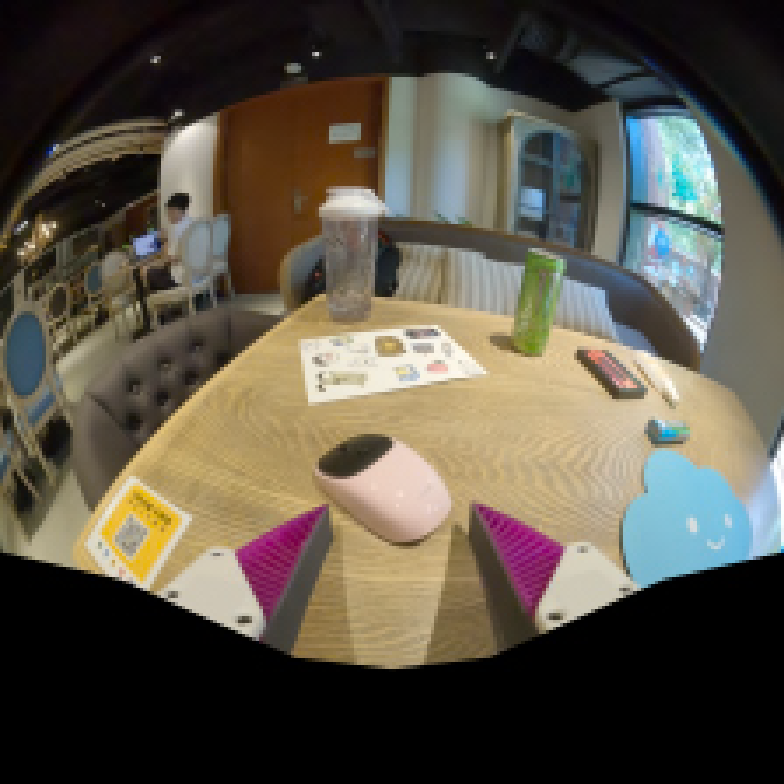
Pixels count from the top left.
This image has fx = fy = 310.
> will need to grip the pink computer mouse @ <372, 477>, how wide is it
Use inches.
The real-world width of the pink computer mouse @ <372, 477> is close to 2in.
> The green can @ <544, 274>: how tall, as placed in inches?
The green can @ <544, 274> rises 6in from the table.
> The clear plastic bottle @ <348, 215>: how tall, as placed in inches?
As it sits, the clear plastic bottle @ <348, 215> is 8in tall.
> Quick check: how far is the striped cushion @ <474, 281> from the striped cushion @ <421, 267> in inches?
The real-world distance between the striped cushion @ <474, 281> and the striped cushion @ <421, 267> is approximately 10in.
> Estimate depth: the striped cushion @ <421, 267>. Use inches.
The estimated depth of the striped cushion @ <421, 267> from the camera is 50in.
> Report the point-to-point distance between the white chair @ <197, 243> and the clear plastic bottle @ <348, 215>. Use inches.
Measured point to point, the white chair @ <197, 243> and the clear plastic bottle @ <348, 215> are 92in apart.
